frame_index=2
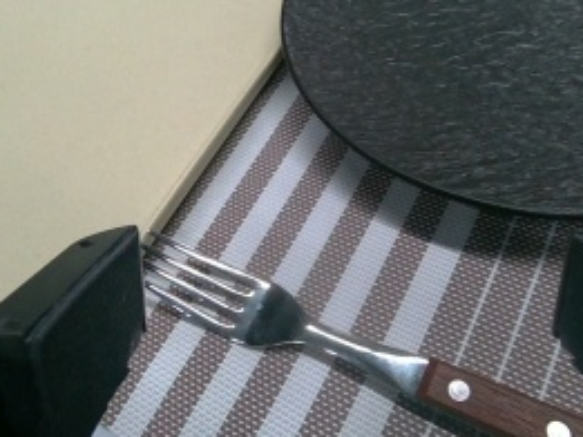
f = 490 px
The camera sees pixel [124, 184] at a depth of 21.2 centimetres.
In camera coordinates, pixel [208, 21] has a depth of 25.2 centimetres.
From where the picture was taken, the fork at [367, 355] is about 15.7 centimetres away.
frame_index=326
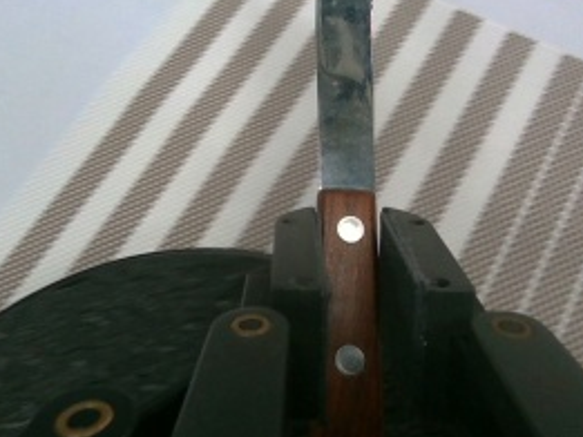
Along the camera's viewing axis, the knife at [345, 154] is 9.7 centimetres out.
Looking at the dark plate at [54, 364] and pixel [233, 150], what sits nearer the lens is the dark plate at [54, 364].
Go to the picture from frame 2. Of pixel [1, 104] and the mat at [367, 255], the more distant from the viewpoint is pixel [1, 104].
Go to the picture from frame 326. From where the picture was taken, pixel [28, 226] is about 17.8 centimetres away.
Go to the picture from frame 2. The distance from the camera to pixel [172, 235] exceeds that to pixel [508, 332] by 3.9 centimetres.
